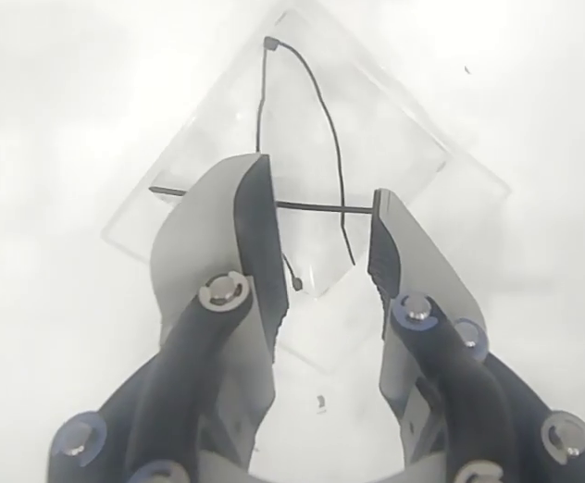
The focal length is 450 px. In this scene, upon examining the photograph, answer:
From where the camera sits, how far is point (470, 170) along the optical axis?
0.182 metres

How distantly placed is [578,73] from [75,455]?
0.206m

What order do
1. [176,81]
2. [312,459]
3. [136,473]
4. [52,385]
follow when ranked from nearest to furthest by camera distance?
[136,473] < [176,81] < [52,385] < [312,459]

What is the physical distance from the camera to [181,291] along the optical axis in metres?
0.101

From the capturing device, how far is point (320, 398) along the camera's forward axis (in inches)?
9.01

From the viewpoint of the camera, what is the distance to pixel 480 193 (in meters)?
0.187

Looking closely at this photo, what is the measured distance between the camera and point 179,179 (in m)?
0.178

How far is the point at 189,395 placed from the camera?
0.251ft

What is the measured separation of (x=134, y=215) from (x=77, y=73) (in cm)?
5.7

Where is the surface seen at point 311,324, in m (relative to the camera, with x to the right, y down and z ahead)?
(0.009, 0.038, 0.210)

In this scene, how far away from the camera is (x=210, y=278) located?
0.330ft

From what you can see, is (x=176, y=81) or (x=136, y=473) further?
(x=176, y=81)

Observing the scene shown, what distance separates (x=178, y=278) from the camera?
0.103 m

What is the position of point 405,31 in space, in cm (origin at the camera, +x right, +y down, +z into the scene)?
(4.3, -7.9, 15.8)

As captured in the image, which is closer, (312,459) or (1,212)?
(1,212)

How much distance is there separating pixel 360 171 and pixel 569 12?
104 mm

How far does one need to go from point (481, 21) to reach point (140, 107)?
13.4cm
